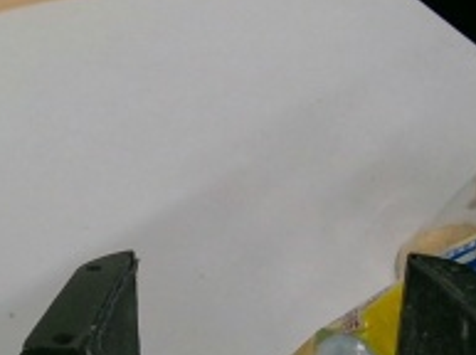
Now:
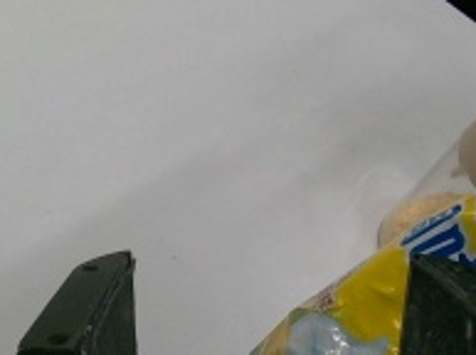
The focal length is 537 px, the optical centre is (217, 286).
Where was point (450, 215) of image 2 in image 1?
[473, 247]
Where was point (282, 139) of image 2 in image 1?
[305, 165]
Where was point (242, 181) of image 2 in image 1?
[267, 204]
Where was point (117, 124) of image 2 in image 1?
[150, 146]
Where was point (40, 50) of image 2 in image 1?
[79, 74]
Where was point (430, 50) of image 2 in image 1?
[448, 84]
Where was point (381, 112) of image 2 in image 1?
[400, 142]
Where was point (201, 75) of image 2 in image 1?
[229, 101]
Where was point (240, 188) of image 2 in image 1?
[265, 211]
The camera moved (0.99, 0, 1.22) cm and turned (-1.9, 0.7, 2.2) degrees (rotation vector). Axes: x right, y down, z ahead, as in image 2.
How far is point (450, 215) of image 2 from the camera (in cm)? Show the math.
Match in image 1: (473, 247)
Lens distortion: small
Without the rotation = (473, 247) rotated by (1.9, -0.7, -2.2) degrees = (464, 220)
Disparity in x = 464 - 450 = 14 px
Pixels from centre = 464 - 217 = 247 px
Depth = (focal length × move right - pixels from centre × move ahead) / disparity = (537 × 0.99 - 247 × 1.22) / 14 = (531.63 - 301.34) / 14 = 230.29 / 14 = 16.4 cm
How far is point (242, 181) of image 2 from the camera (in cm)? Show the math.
Match in image 1: (267, 204)
Lens distortion: small
Without the rotation = (267, 204) rotated by (1.9, -0.7, -2.2) degrees = (257, 184)
Disparity in x = 257 - 242 = 15 px
Pixels from centre = 257 - 217 = 40 px
Depth = (focal length × move right - pixels from centre × move ahead) / disparity = (537 × 0.99 - 40 × 1.22) / 15 = (531.63 - 48.8) / 15 = 482.83 / 15 = 32.2 cm
